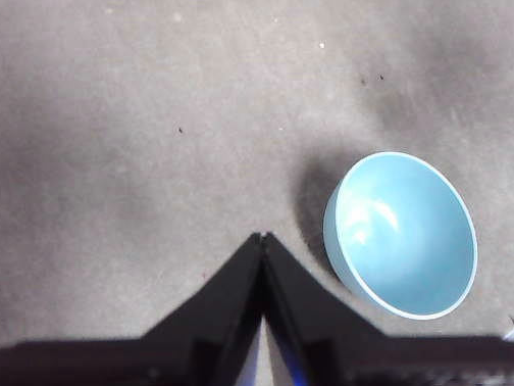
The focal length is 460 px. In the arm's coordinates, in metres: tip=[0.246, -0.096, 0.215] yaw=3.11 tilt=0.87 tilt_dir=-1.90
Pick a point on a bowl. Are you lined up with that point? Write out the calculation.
Bowl: at (400, 236)
Spot straight below the gripper: (156, 338)
Error right in the image: about 0.190 m
Error up in the image: about 0.084 m
Image right, in the arm's axes = (cos(yaw), sin(yaw)) = (cos(3.11), sin(3.11)) = (-1.000, 0.032)
Image up, in the arm's axes = (-sin(yaw), cos(yaw)) = (-0.032, -1.000)
Move = error right * image right + error up * image up = 0.190 * (-1.000, 0.032) + 0.084 * (-0.032, -1.000) = (-0.193, -0.078) m
Goal = tip + move = (0.246, -0.096) + (-0.193, -0.078) = (0.053, -0.174) m
Length of the move = sqrt((-0.193)^2 + (-0.078)^2) = 0.208 m
Lined up (within 0.02 m)? 0.208 >= 0.02, so no
